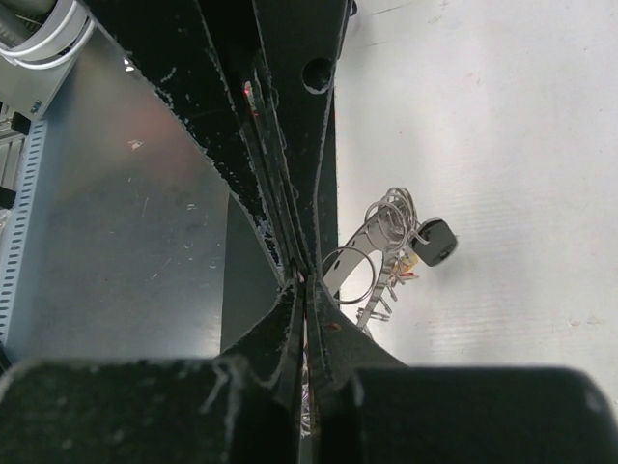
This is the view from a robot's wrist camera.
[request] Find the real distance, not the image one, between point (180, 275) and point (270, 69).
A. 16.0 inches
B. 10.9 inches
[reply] A. 16.0 inches
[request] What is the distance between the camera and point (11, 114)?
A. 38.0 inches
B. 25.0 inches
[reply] B. 25.0 inches
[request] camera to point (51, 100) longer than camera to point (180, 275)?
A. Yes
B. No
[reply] A. Yes
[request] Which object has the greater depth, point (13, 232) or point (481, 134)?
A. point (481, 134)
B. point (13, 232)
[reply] B. point (13, 232)
